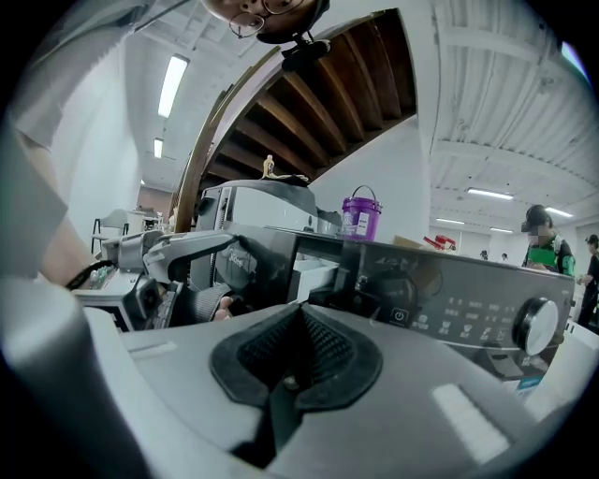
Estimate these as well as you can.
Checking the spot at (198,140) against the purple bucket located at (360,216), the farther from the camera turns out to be the spot at (198,140).
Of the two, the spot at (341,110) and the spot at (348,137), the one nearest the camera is the spot at (341,110).
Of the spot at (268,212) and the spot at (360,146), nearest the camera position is the spot at (268,212).
